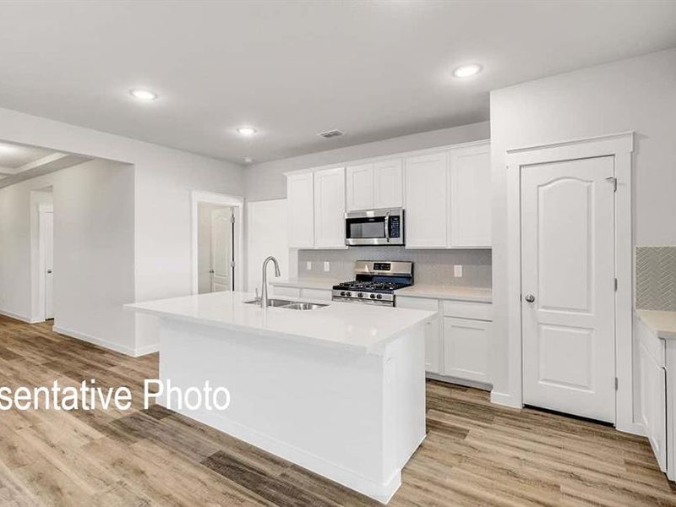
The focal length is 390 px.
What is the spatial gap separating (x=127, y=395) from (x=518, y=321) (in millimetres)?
3423

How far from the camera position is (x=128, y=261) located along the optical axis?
15.1 feet

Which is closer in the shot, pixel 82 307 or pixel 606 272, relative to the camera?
pixel 606 272

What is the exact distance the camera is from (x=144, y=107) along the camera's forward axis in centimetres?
349

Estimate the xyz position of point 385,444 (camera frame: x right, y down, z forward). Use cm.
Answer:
(25, 101, 207)

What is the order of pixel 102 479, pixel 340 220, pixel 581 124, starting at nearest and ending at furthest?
pixel 102 479 → pixel 581 124 → pixel 340 220

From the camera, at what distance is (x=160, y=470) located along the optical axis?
7.37 ft

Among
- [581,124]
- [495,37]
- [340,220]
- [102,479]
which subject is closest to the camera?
[102,479]

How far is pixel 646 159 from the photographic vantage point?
9.20 ft

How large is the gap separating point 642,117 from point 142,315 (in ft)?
16.9

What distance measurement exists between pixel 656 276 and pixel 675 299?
0.18 metres

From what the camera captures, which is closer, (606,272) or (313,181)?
(606,272)

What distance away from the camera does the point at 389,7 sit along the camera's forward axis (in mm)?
2162

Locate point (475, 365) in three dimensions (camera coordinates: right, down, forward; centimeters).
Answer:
(123, 102, 360)

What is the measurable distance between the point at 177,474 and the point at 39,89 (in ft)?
10.3

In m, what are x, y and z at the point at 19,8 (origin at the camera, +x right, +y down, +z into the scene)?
(-1.75, -1.34, 2.01)

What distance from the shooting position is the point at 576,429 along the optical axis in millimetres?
2887

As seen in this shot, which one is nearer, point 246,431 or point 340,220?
point 246,431

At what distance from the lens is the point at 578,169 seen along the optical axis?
3000mm

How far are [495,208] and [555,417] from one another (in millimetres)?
1692

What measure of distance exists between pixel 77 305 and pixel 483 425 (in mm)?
5474

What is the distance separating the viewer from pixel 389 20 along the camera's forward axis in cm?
229

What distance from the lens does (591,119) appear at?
9.74 feet
